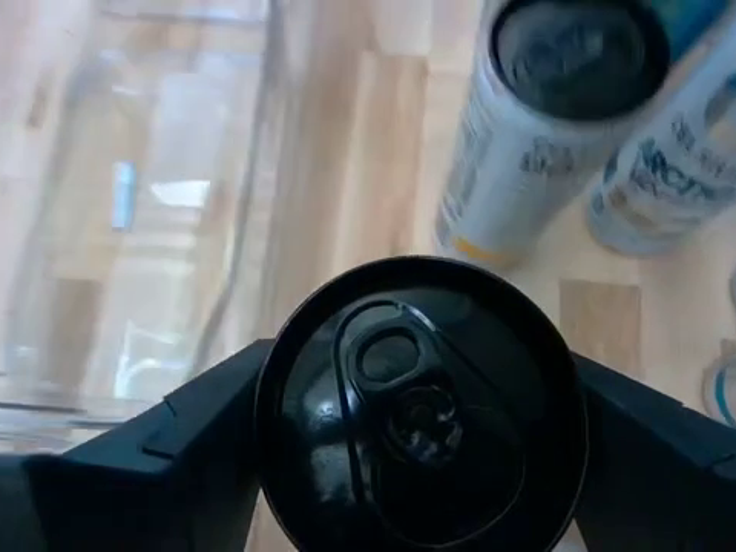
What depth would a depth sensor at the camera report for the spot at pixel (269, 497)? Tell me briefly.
From the viewpoint of this photo, the spot at pixel (269, 497) is 0.079 m away.
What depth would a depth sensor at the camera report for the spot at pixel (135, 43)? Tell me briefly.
From the viewpoint of this photo, the spot at pixel (135, 43) is 0.342 m away.
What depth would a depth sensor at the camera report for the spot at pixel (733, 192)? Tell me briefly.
From the viewpoint of this photo, the spot at pixel (733, 192) is 0.213 m away.
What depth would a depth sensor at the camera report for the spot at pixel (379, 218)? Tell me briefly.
From the viewpoint of this photo, the spot at pixel (379, 218) is 0.303 m away.
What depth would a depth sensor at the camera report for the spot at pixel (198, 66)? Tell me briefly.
From the viewpoint of this photo, the spot at pixel (198, 66) is 0.336 m away.
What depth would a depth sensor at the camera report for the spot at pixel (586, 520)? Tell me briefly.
From the viewpoint of this photo, the spot at pixel (586, 520) is 0.084 m away.
